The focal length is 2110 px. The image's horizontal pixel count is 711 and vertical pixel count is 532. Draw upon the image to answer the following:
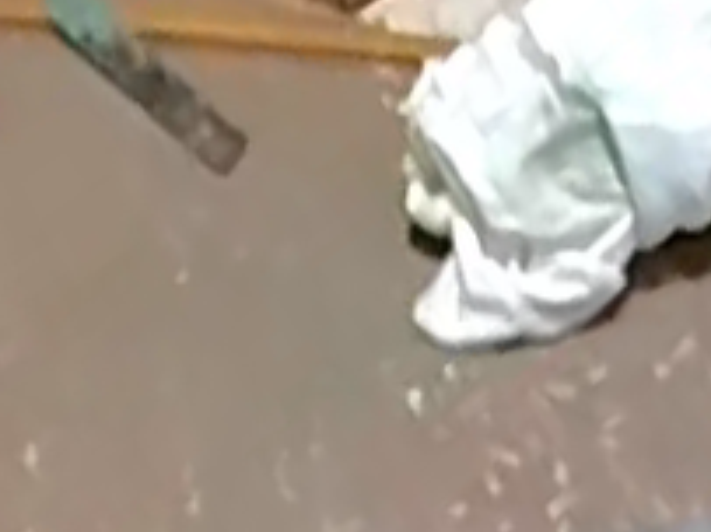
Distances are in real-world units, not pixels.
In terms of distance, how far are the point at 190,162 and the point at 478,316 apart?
4.47 inches

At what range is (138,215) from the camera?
2.140 ft

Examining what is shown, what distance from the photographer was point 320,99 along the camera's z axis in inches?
27.47

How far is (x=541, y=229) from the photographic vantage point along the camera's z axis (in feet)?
1.988

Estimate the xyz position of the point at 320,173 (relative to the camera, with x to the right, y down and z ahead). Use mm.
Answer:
(-11, -30, 675)

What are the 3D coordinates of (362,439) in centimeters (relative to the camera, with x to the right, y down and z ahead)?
(0.2, 4.9, 59.7)

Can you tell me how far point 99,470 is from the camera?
58.3 cm

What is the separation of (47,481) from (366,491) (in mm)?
88

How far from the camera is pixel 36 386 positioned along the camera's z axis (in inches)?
23.73

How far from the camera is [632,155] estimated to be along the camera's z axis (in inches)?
23.36

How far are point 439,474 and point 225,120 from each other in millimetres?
156

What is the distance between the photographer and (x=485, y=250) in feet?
2.010

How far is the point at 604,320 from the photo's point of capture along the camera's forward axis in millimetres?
631

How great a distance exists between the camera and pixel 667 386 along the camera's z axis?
2.019 ft

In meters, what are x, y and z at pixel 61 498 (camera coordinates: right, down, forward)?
(-0.081, 0.064, 0.576)
